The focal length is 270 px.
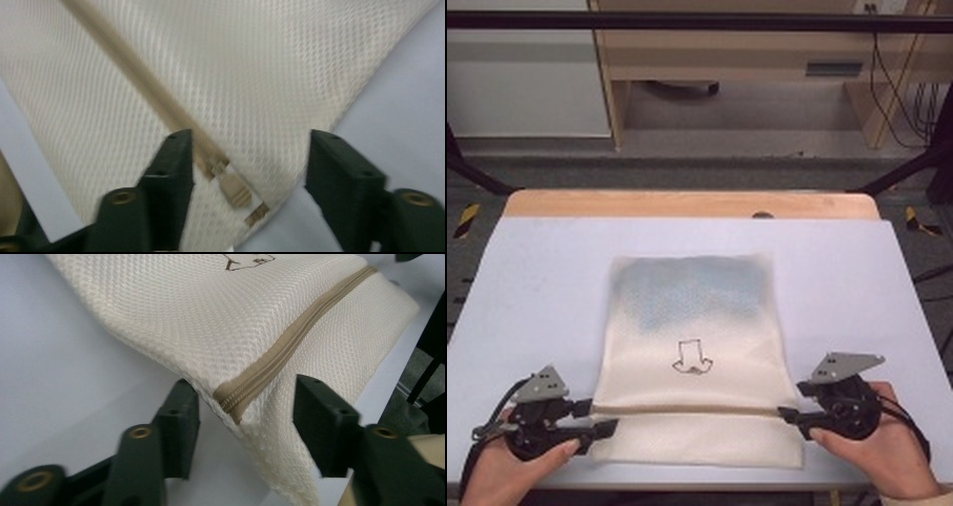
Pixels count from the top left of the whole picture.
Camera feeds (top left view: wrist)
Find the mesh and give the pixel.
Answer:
(263,63)

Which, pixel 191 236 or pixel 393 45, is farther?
pixel 393 45

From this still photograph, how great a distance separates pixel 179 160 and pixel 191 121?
0.219 feet

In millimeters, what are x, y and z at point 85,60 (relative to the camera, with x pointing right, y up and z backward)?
(-85, 41, -171)

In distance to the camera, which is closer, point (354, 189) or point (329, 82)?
point (354, 189)

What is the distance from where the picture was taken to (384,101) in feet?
0.509

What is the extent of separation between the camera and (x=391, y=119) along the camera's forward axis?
0.493 ft

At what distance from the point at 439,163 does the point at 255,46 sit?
12.2 centimetres

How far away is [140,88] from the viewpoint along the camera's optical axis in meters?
0.156

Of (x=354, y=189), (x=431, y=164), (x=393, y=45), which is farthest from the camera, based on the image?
(x=393, y=45)

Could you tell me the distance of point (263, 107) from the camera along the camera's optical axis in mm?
152

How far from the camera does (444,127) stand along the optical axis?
14.5cm

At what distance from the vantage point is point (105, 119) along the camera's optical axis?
155 mm

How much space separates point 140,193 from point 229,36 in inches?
5.26

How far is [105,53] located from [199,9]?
6.8 centimetres

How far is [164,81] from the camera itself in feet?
0.505

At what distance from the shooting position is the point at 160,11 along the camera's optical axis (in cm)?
17.3

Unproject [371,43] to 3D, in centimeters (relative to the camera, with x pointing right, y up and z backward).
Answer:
(8.9, 4.9, -16.0)
